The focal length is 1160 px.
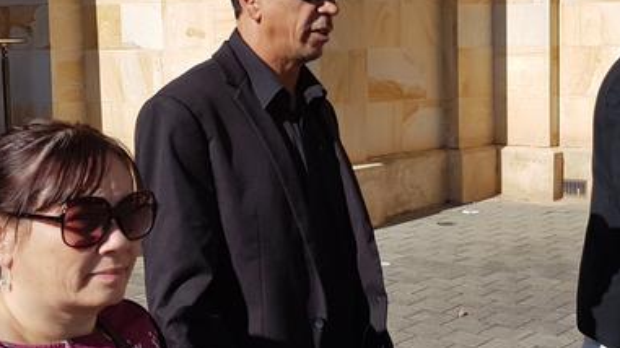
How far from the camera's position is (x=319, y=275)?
2.54 metres

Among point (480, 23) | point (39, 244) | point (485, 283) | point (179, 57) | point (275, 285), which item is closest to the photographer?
point (39, 244)

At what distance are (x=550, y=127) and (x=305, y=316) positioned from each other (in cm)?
874

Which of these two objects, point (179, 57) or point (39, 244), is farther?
point (179, 57)

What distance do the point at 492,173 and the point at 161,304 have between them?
9041 millimetres

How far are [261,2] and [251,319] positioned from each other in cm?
72

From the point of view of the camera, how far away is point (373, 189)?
32.2 ft

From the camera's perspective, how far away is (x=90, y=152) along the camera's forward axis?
1859mm

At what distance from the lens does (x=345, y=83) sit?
9.70 metres

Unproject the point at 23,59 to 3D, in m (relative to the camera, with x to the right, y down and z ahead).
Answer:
(-2.61, -1.05, 10.82)

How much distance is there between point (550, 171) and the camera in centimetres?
1074

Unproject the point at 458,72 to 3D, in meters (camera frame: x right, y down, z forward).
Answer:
(1.40, -0.96, 10.91)

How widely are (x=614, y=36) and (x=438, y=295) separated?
4254 mm

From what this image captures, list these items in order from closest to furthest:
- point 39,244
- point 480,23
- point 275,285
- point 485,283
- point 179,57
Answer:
point 39,244 → point 275,285 → point 485,283 → point 179,57 → point 480,23

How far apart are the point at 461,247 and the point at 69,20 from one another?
14.0 ft

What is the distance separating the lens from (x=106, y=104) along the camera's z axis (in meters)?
10.5

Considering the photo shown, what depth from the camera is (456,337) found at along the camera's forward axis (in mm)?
6374

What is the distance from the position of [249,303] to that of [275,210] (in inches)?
8.0

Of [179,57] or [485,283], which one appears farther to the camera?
[179,57]

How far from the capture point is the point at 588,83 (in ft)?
35.3

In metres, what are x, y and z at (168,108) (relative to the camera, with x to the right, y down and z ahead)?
(-0.30, -0.14, 2.48)

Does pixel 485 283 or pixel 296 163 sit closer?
pixel 296 163

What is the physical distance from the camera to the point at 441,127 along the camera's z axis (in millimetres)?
11027
